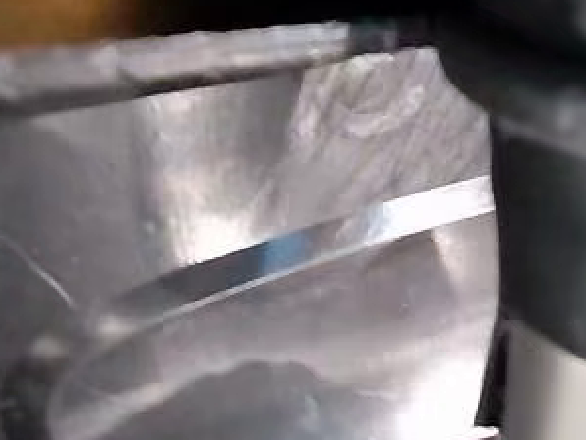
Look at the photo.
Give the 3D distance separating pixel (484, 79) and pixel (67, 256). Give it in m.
0.10m.
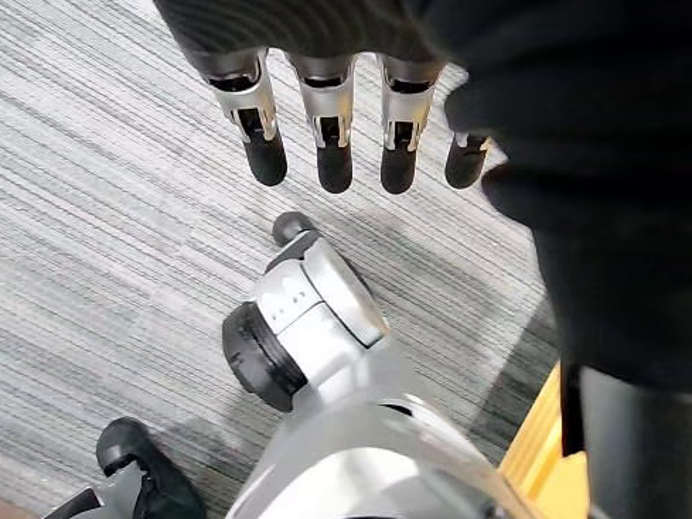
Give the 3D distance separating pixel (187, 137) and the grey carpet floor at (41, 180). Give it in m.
0.19m.
